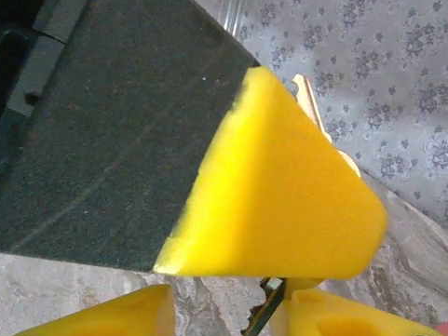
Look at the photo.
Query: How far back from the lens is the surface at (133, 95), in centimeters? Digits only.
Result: 5.6
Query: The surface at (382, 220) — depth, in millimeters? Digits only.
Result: 71
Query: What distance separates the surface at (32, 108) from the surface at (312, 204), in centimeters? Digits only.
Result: 5.3
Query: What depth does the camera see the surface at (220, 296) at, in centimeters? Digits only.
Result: 39.6
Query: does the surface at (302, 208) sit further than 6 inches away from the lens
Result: no
